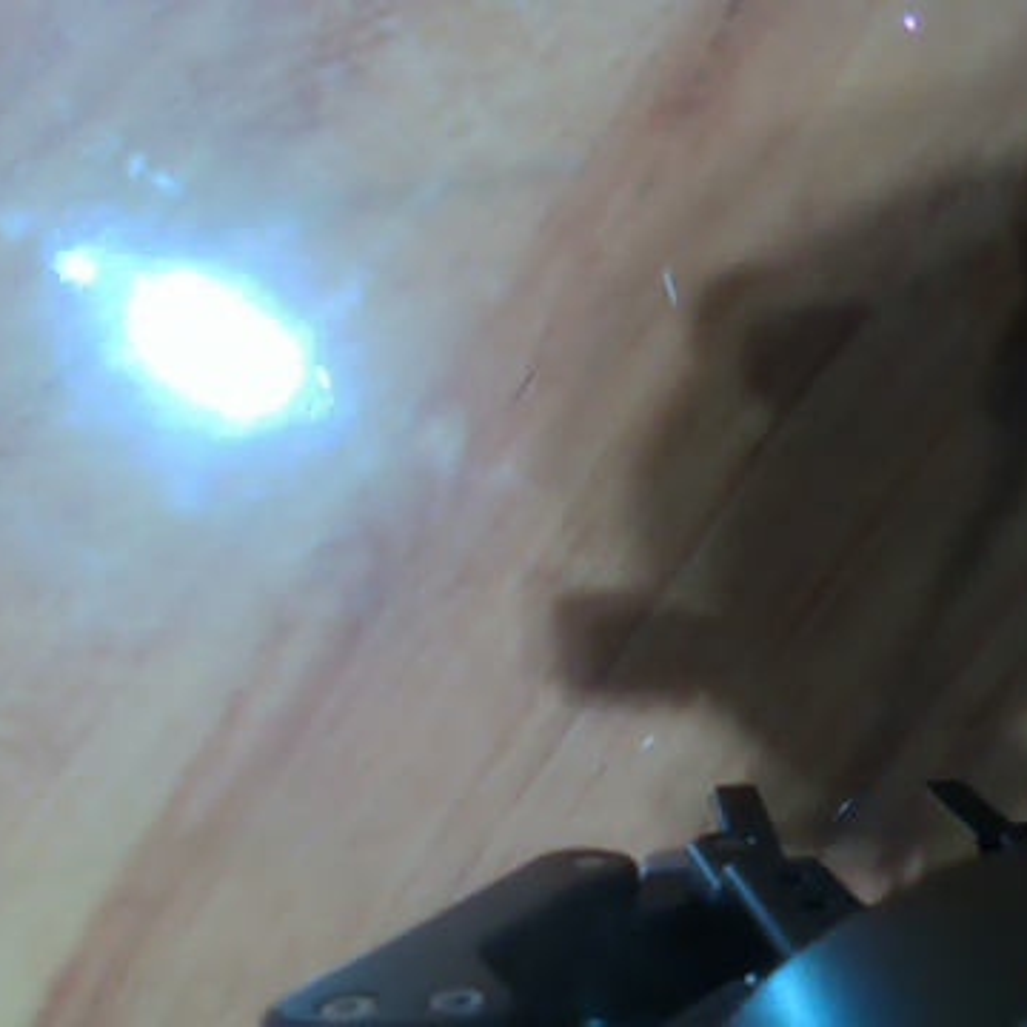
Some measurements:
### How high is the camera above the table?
0.330 m.

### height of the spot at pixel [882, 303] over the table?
0.000 m.

